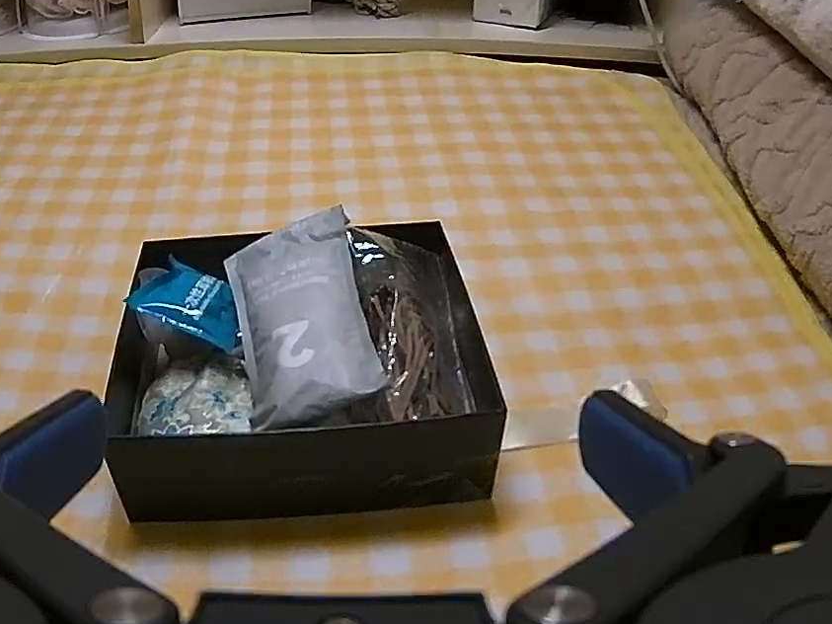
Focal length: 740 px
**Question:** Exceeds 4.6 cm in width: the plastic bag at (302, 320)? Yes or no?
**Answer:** Yes

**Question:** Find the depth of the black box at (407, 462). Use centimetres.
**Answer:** 34.5 cm

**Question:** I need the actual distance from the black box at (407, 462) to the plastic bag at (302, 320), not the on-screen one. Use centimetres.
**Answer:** 9.1 cm

